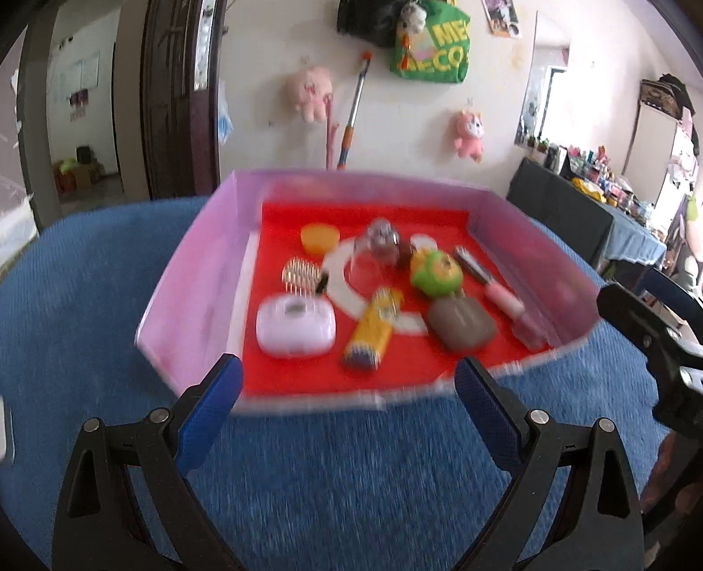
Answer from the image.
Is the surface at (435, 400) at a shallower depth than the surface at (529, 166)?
yep

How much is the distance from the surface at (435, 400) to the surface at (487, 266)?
18.2 cm

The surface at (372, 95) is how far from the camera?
94.8 cm

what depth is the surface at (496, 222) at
29.8 cm

